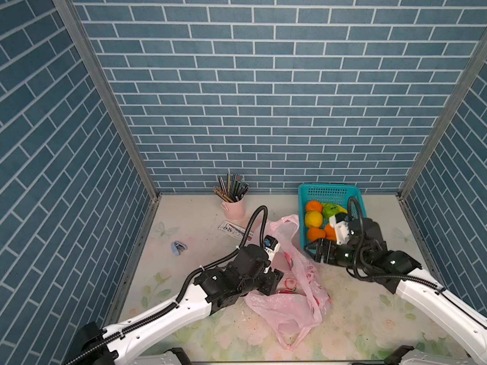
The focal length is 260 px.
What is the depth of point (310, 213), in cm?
107.8
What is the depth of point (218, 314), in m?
0.874
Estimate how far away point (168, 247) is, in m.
1.041
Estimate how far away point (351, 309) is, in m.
0.896
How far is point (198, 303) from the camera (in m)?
0.502
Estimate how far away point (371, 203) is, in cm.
122.1
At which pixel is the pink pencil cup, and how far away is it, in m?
(230, 209), 1.064 m
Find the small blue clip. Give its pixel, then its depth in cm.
(177, 247), 101.8 cm
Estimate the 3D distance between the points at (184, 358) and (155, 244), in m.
0.520
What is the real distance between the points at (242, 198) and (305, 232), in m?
0.290
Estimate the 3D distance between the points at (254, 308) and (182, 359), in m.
0.224
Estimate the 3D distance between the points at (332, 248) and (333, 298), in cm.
30.5
